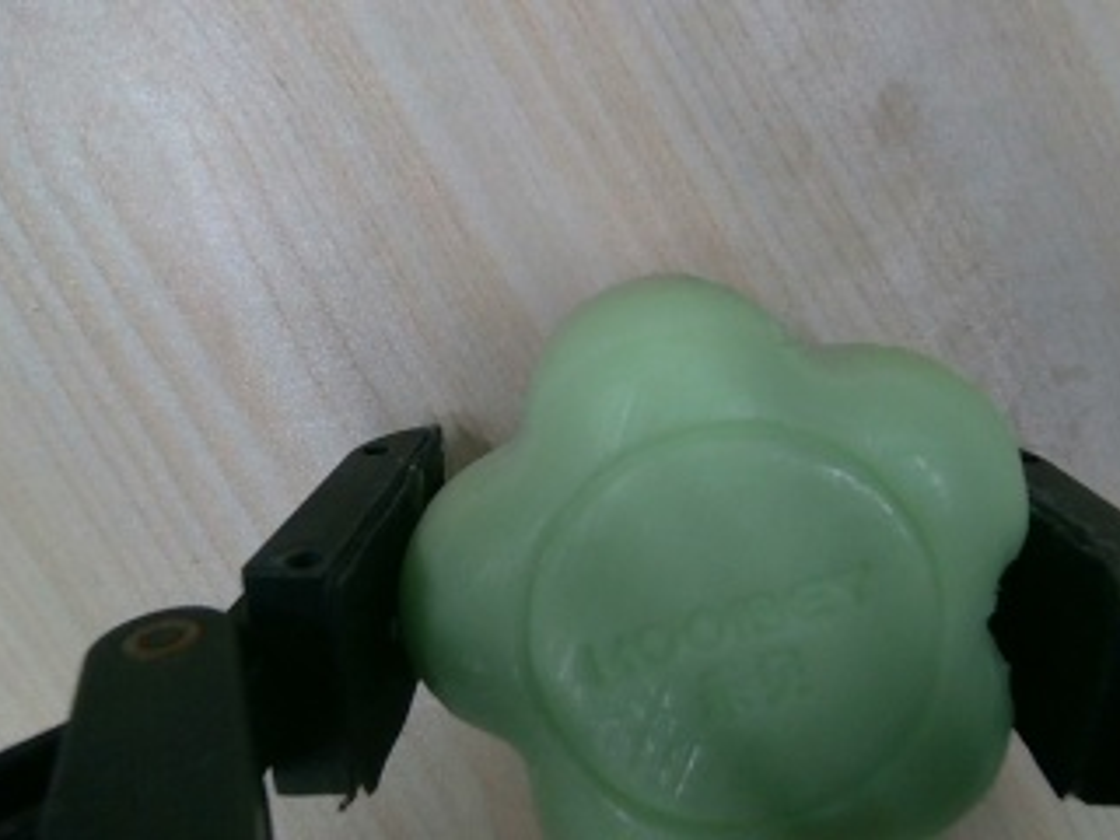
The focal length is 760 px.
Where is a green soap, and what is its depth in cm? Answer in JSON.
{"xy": [701, 572], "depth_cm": 6.4}
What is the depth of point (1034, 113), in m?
0.099
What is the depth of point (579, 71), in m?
0.098
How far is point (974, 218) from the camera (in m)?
0.101
